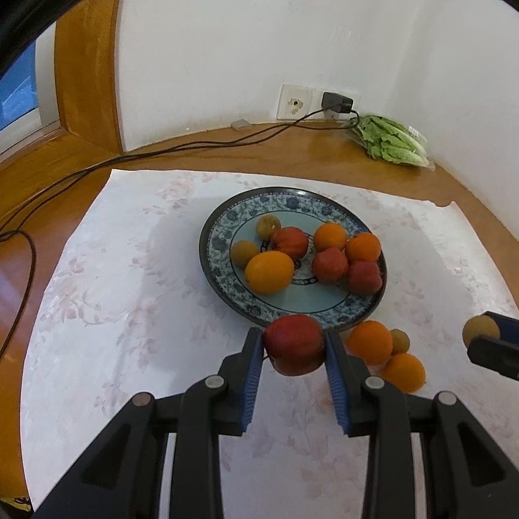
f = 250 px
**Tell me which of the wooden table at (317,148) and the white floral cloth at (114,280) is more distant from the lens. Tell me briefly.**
The wooden table is the farther one.

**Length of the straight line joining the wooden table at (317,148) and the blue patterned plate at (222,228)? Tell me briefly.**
Just about 30.4 cm.

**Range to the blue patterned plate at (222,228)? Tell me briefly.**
Somewhere near 22.5 cm.

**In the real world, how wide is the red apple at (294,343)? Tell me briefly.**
roughly 2.8 cm

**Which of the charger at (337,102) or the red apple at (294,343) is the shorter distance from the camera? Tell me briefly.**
The red apple.

